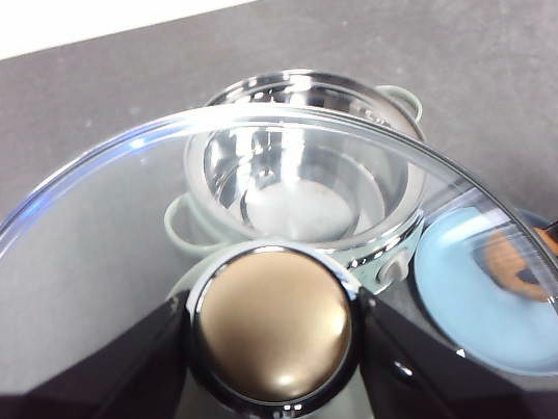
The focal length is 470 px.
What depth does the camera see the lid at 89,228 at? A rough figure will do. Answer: Approx. 55 centimetres
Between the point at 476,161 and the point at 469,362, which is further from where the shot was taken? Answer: The point at 476,161
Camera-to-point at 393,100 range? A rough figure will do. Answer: Approx. 51 centimetres
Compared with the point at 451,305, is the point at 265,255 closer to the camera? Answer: Yes
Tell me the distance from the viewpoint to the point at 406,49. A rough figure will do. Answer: Approx. 79 centimetres
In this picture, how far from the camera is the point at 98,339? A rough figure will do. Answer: Approx. 47 centimetres
